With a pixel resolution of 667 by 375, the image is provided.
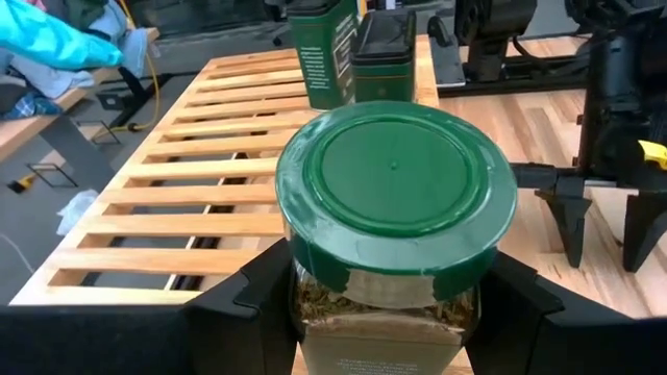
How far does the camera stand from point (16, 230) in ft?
6.13

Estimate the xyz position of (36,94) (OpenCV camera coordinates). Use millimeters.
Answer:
(-775, -253, 865)

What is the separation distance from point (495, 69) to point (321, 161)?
545 millimetres

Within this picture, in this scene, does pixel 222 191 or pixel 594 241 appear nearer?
pixel 222 191

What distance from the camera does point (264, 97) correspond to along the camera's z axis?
31.5 cm

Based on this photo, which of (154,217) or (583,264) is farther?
(583,264)

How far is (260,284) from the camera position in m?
0.07

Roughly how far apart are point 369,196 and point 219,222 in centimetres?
16.8

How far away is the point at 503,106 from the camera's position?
517mm

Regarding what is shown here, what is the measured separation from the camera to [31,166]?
2158mm

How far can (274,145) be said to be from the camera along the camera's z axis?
25.5 centimetres

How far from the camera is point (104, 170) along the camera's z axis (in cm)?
142.7

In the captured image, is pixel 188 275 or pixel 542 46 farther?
pixel 542 46

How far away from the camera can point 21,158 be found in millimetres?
2259

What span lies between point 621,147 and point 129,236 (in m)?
0.38

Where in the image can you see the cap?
[396,172]

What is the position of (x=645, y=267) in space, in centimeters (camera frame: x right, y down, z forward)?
(29.1, 7.1, 31.5)

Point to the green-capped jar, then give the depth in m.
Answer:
(396, 198), 0.062 m

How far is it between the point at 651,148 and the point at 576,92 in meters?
0.32
